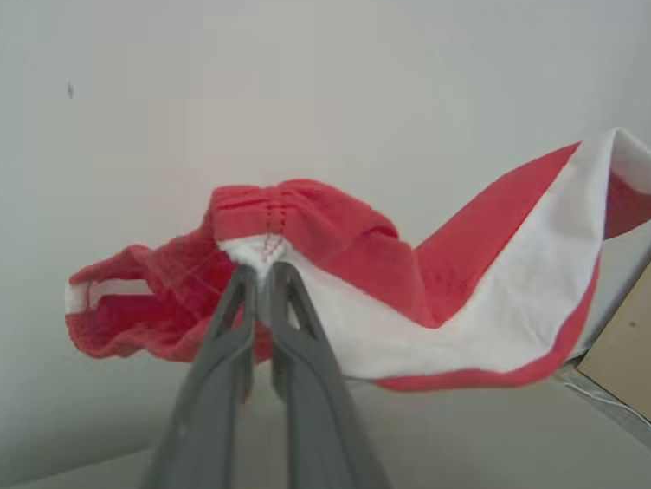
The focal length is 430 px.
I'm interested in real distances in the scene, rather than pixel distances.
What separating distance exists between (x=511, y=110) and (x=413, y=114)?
156mm

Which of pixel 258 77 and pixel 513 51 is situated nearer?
pixel 258 77

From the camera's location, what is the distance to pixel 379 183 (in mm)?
464

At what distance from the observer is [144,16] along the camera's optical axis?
25.5 centimetres

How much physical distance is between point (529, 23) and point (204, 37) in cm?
37.6

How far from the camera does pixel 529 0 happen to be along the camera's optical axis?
47.0cm

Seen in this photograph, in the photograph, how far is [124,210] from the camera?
31.5 centimetres

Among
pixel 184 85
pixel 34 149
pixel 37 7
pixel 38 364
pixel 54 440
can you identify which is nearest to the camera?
pixel 37 7

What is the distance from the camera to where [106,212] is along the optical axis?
0.307 metres

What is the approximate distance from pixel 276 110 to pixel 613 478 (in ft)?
1.685

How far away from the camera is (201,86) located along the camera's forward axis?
0.987 feet

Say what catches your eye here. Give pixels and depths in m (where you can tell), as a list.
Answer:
- pale wall (51, 106): 0.248 m
- garment (484, 296)

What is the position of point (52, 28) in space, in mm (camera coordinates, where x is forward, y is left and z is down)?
(228, 167, -134)

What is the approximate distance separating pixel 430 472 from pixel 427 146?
0.320 meters

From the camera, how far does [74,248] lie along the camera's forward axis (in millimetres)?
305

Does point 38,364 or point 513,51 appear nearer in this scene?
point 38,364

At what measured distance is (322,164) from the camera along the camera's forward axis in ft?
1.328

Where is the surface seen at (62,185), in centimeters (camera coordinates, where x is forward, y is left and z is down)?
(27.8, 19.1, -4.3)
